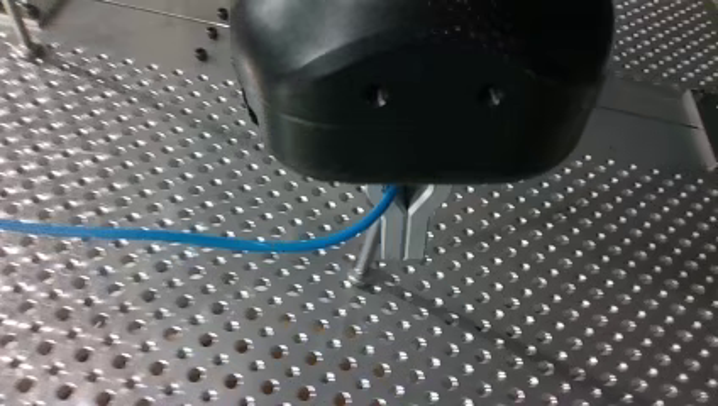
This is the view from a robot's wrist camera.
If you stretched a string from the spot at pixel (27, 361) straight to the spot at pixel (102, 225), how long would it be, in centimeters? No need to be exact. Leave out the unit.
9
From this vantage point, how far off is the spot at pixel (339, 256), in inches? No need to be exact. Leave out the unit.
13
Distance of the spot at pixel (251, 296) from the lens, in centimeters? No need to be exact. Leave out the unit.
31
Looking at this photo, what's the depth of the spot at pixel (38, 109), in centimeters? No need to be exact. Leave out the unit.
37
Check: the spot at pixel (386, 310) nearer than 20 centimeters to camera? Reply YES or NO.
NO
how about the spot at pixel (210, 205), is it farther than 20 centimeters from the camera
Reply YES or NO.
YES
